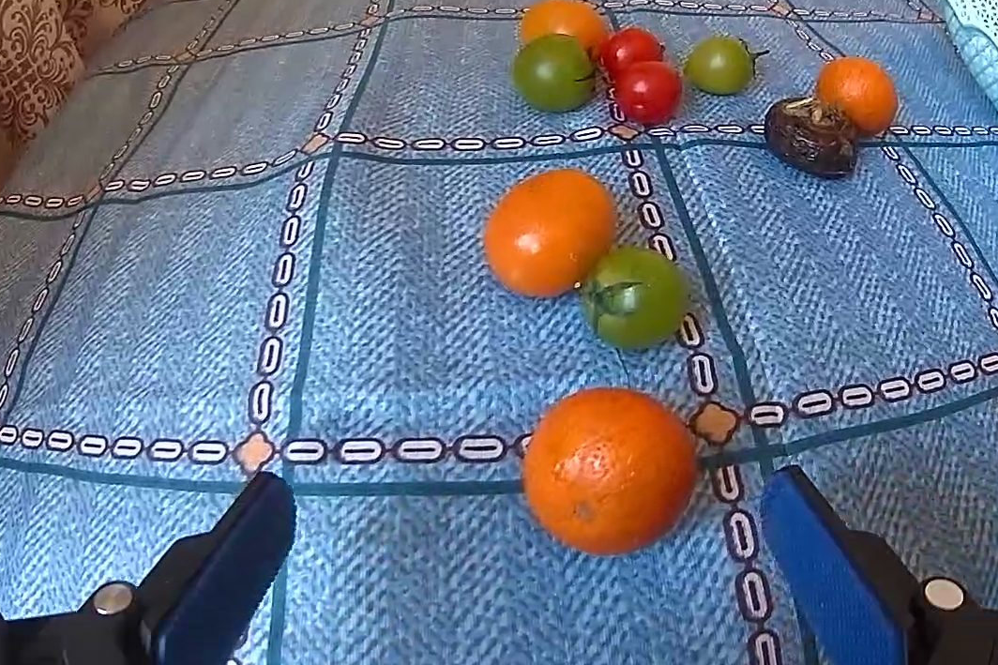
- The green tomato at column 635, row 296 or the small orange at column 609, row 466, which one's closer?
- the small orange
- 0.5 in of clearance, enough for the green tomato at column 635, row 296? Write 1 for yes and 0 for no.
- 0
